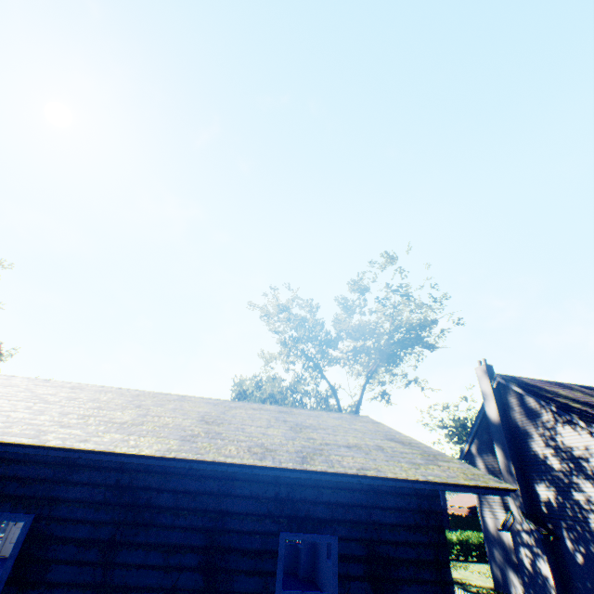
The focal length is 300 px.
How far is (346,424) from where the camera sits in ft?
29.5

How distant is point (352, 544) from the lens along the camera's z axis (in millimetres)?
5246

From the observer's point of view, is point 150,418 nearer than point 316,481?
No

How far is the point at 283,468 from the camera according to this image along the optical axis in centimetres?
454

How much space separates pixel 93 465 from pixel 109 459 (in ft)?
4.59

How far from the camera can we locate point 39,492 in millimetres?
4918

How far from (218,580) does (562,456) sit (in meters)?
18.1

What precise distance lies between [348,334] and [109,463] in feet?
70.6

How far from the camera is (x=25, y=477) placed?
196 inches

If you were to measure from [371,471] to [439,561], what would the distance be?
93.8 inches

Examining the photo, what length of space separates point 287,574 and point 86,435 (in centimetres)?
1307

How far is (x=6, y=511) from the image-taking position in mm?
4730

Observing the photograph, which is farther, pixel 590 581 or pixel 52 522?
pixel 590 581

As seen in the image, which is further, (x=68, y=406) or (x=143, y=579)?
(x=68, y=406)

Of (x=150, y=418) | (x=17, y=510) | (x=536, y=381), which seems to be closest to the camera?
(x=17, y=510)

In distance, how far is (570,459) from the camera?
1450cm

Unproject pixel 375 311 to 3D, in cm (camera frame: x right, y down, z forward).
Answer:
(680, 125, 2573)

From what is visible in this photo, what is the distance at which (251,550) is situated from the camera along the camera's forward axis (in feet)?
16.3

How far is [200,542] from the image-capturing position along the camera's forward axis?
493 centimetres

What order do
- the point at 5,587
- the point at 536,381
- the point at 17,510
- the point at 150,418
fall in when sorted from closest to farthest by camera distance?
the point at 5,587
the point at 17,510
the point at 150,418
the point at 536,381

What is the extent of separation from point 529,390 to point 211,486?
18.8 metres

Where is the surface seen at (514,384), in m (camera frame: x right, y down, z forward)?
(12.93, 5.21, 17.64)

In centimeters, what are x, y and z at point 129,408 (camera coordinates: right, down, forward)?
(-411, 275, 729)
